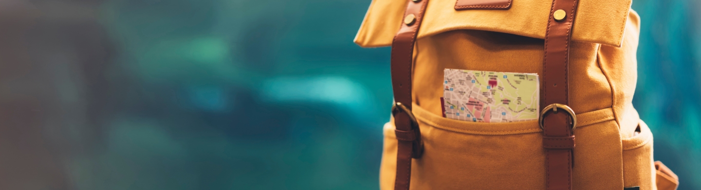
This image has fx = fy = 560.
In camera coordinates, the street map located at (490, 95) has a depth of 63.6 centimetres.
